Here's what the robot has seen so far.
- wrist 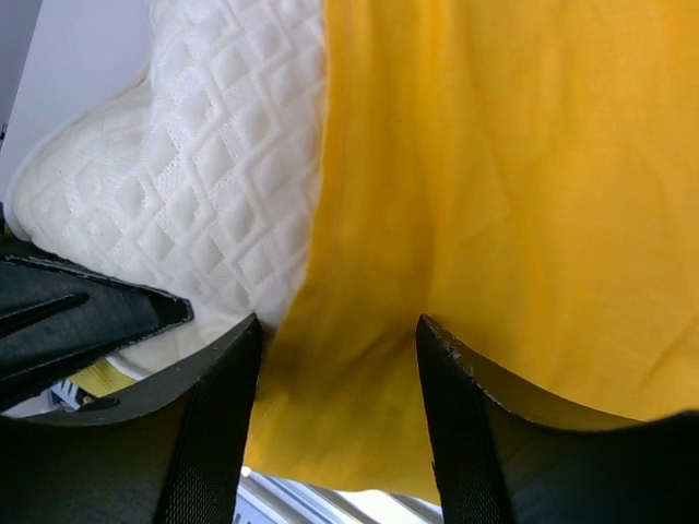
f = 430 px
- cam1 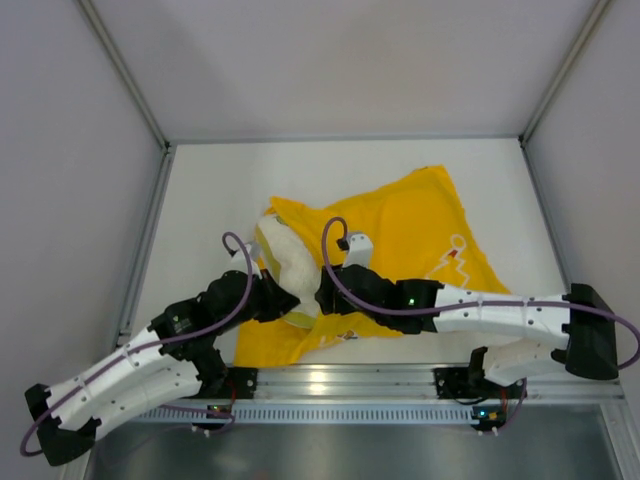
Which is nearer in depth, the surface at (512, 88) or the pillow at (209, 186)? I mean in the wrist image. the pillow at (209, 186)
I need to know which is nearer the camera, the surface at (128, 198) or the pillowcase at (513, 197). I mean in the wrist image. the surface at (128, 198)
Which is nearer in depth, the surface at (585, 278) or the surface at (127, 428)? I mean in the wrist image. the surface at (127, 428)
